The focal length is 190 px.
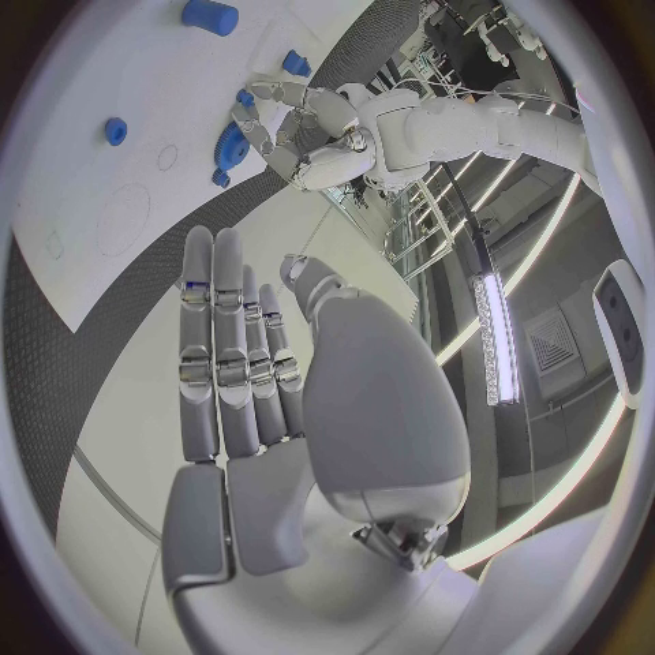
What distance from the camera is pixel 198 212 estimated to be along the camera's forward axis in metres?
0.22

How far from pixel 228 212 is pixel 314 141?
13.13 inches

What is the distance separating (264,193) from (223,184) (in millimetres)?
255

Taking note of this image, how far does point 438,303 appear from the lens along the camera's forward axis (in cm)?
250.6

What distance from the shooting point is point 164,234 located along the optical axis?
17.0cm

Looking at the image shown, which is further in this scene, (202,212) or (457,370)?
(457,370)

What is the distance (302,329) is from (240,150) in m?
0.81

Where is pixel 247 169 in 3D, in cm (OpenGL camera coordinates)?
(-13.0, 22.2, -26.4)

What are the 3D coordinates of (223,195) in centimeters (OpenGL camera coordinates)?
(-16.5, 17.6, -25.3)

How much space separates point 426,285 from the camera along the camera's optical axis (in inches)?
101.51

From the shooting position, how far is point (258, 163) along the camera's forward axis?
0.28 m

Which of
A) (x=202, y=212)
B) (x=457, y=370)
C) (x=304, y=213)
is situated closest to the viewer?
(x=202, y=212)

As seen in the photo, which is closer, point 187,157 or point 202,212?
point 187,157

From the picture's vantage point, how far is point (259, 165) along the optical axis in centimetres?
29.2

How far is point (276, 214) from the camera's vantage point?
958 millimetres

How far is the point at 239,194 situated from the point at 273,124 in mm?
134

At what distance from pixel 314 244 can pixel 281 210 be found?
0.26 m

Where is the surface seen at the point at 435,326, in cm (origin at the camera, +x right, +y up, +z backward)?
(165.1, 0.1, -235.7)

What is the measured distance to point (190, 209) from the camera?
7.55 inches

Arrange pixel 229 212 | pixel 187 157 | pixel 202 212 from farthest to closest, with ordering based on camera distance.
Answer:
pixel 229 212 > pixel 202 212 > pixel 187 157

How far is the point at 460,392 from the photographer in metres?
1.87

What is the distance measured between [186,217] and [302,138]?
0.33m
